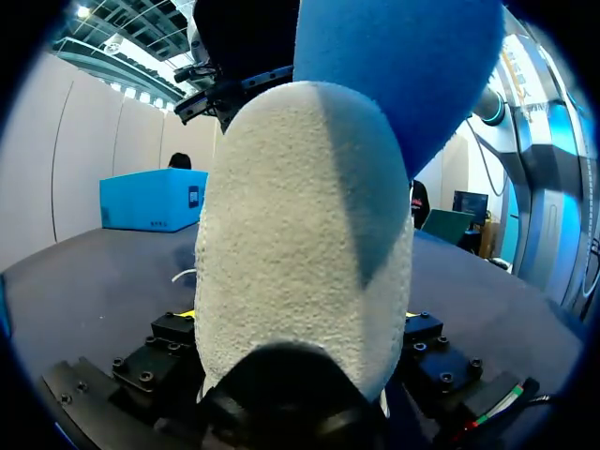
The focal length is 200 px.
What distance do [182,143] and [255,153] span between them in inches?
110.10

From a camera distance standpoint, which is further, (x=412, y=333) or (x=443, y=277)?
(x=443, y=277)

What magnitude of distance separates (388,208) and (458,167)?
3.116m

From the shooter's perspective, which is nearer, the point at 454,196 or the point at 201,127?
the point at 454,196

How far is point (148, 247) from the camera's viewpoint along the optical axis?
271mm

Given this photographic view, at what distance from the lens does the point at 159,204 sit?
35.7 centimetres

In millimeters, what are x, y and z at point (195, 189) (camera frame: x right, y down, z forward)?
(-270, -104, 464)

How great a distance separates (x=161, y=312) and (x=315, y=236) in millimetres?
160

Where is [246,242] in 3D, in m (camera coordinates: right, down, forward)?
(-0.013, 0.003, 0.047)

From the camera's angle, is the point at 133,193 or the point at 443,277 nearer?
the point at 443,277

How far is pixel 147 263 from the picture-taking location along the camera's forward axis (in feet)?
0.694

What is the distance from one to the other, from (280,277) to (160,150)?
272.9 centimetres

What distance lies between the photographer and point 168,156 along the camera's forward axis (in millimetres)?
2019

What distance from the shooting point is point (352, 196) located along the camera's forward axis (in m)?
0.046

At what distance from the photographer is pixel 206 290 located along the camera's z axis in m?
0.050

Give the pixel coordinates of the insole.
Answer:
[404,75]

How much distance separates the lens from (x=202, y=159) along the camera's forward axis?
95.73 inches

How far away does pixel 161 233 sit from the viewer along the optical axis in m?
0.359
